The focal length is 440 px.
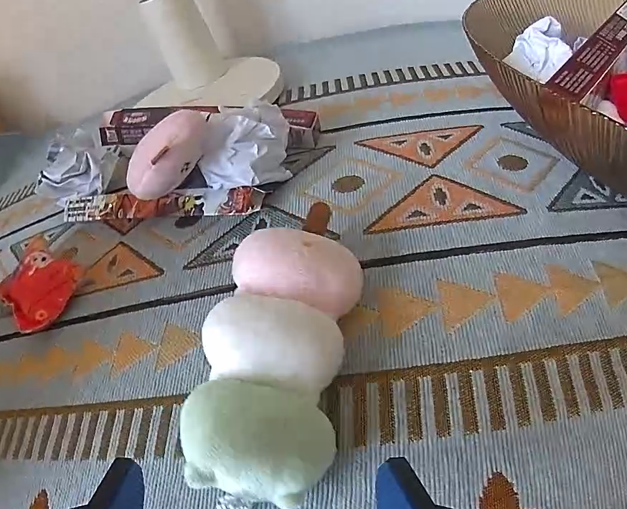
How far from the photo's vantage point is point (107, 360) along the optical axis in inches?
8.22

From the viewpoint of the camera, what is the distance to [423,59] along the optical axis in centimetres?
36.2

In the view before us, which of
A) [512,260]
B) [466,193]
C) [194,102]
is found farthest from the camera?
[194,102]

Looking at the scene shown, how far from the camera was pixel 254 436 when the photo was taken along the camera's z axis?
131mm

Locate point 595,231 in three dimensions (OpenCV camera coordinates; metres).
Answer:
(0.146, -0.020, 0.197)

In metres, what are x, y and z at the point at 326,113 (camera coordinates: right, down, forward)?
(0.011, -0.107, 0.325)

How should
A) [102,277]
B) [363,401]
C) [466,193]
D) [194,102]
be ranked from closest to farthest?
[363,401] < [466,193] < [102,277] < [194,102]

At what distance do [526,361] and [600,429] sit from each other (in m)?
0.041

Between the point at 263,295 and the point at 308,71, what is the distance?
284 mm

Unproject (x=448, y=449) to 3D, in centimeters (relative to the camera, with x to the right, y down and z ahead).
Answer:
(5.1, 6.7, 14.3)

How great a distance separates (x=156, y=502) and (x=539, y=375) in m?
0.163

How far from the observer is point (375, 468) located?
0.474 feet

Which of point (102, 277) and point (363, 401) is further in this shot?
point (102, 277)

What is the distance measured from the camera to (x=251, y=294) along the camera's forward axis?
0.171 m

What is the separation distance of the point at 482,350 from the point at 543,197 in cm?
10.6

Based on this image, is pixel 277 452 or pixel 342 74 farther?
pixel 342 74

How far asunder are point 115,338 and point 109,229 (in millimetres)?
107

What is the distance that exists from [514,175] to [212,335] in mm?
189

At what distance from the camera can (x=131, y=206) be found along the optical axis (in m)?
0.273

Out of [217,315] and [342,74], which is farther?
[342,74]

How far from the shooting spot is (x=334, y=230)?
0.768 feet

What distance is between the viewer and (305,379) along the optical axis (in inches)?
5.93

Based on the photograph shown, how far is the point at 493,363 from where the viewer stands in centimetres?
16.3
